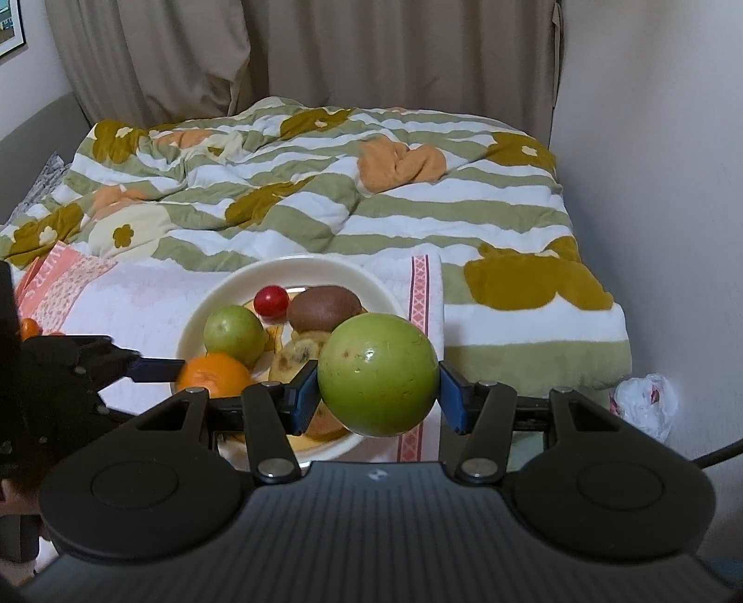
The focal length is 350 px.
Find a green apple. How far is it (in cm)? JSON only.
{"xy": [377, 367], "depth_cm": 11.2}
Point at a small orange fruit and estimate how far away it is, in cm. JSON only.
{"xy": [218, 371], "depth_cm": 22.3}
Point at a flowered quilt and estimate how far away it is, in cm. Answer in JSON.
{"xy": [277, 178], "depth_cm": 82.2}
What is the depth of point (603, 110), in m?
0.674
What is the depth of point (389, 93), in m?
1.188
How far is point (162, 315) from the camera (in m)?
0.327
